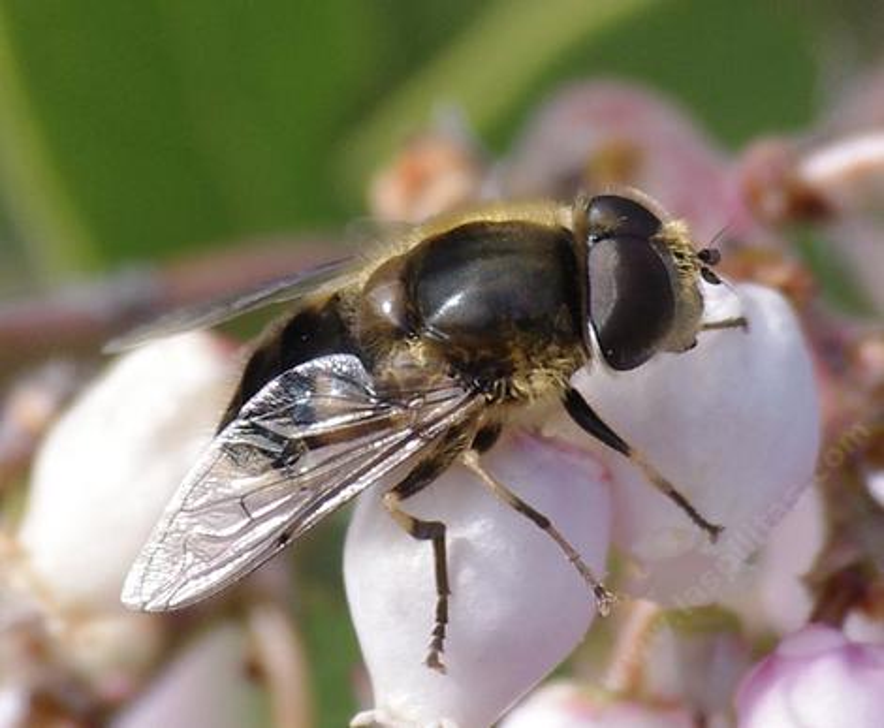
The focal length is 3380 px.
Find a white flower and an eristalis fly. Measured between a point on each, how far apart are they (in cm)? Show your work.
White flower: pixel (711, 443), depth: about 7.1 cm
Eristalis fly: pixel (420, 380), depth: about 6.9 cm
Offset in the image plane: about 0.6 cm
Depth offset = 7.1 - 6.9 = 0.2 cm
Straight-line distance = sqrt(offset in the image plane^2 + depth offset^2) = sqrt(0.6^2 + 0.2^2) = 0.6 cm
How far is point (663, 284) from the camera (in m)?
0.070
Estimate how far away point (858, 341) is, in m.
0.080
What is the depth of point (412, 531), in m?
0.070
